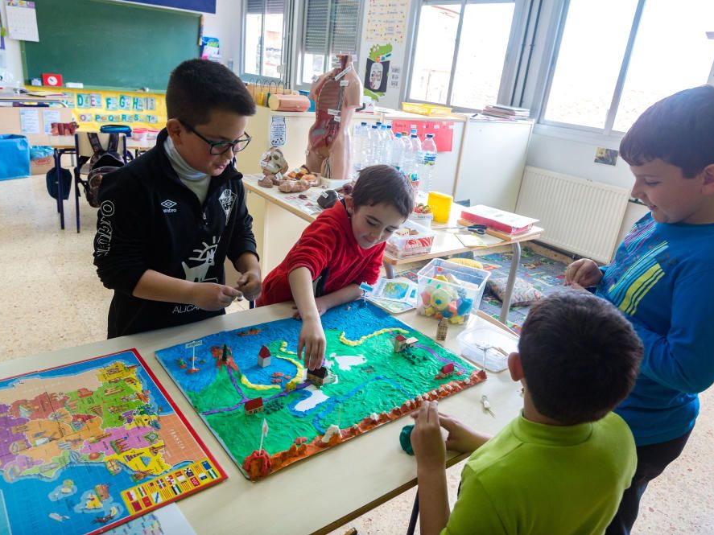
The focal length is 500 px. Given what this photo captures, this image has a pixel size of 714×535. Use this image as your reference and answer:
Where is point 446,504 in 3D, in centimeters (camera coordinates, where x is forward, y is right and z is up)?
(84, 15, -40)

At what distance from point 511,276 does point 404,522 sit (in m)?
1.28

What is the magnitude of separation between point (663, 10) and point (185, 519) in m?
4.48

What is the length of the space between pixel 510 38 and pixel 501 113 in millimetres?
765

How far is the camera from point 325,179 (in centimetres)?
266

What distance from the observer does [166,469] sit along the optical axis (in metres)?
0.81

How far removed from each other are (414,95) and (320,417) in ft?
16.2

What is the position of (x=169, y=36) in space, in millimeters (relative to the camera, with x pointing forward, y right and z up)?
(6770, -2562, 3155)

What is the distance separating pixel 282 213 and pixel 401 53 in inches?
127

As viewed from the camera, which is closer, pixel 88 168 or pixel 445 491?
pixel 445 491

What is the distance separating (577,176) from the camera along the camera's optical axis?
4.21 m

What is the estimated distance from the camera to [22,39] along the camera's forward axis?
573 cm

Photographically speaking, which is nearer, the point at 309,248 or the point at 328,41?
the point at 309,248

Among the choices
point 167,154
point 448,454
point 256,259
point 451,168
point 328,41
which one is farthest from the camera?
point 328,41

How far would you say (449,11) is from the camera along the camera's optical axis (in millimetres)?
4914

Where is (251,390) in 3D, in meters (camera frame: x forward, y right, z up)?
(1.02, -0.22, -0.25)

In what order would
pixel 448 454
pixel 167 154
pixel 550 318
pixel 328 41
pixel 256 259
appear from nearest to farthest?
pixel 550 318, pixel 448 454, pixel 167 154, pixel 256 259, pixel 328 41

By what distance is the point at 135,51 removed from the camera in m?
6.57

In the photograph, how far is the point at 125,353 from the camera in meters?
1.10

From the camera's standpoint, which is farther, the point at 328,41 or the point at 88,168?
the point at 328,41

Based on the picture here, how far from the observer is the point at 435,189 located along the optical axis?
147 inches

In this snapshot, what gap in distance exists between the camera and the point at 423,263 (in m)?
3.45

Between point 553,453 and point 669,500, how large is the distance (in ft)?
5.27
